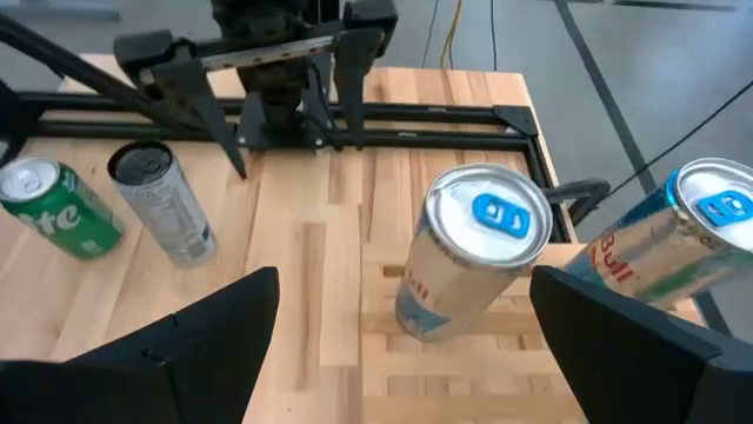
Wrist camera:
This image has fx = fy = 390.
(1) Using the silver can located at 145,171 as the anchor, say whether the blue-topped can located at 675,247 is right or left of it in the image.
Solution: Right
(2) hey, quick one: if someone slid the silver can located at 145,171 over to the blue-topped can located at 675,247, would it be getting closer to the camera or farther from it?
Solution: Closer
(3) Would you say the silver can located at 145,171 is wider than 10 cm? (Y/N)
Solution: N
(4) To be placed on the blue-topped can located at 675,247, does the silver can located at 145,171 have to go down or up in the frame?
Solution: Down
